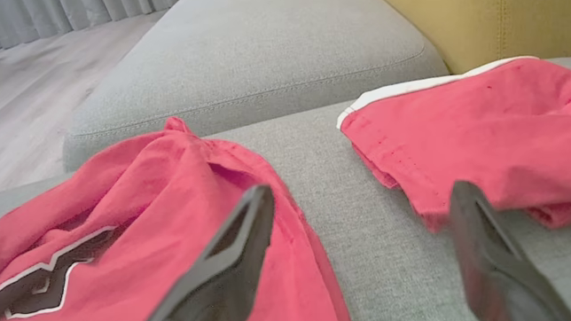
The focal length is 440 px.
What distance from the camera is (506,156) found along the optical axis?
0.20 m

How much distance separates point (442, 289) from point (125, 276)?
0.502 ft

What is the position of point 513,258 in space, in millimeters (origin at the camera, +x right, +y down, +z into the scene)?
(43, 19, 78)

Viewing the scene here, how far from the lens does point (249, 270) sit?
3.50 inches

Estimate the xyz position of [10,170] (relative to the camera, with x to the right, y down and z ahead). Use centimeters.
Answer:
(-83.6, 3.2, 147.5)

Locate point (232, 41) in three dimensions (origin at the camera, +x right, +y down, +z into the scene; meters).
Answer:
(-0.080, -0.187, 0.706)

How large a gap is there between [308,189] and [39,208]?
166 millimetres

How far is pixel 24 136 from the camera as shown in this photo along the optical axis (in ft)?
5.66

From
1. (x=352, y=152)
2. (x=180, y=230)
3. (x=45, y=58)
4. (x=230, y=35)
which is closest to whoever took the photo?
(x=180, y=230)

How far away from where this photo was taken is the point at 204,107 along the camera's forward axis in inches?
23.63

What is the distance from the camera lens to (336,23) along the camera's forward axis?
68.5cm

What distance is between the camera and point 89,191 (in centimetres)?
31.0

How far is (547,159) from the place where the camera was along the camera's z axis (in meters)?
0.19

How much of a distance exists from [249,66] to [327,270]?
469 millimetres

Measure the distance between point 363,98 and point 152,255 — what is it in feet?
0.55

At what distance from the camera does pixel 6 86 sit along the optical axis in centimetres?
247.5

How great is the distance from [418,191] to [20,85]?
8.618 feet

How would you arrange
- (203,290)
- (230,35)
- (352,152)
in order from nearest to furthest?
1. (203,290)
2. (352,152)
3. (230,35)

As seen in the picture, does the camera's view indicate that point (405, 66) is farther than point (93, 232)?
Yes

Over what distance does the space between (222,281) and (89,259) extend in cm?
20.4

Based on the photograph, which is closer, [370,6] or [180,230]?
[180,230]

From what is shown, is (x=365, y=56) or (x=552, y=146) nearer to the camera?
(x=552, y=146)

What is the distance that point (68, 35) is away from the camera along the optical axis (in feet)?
11.13
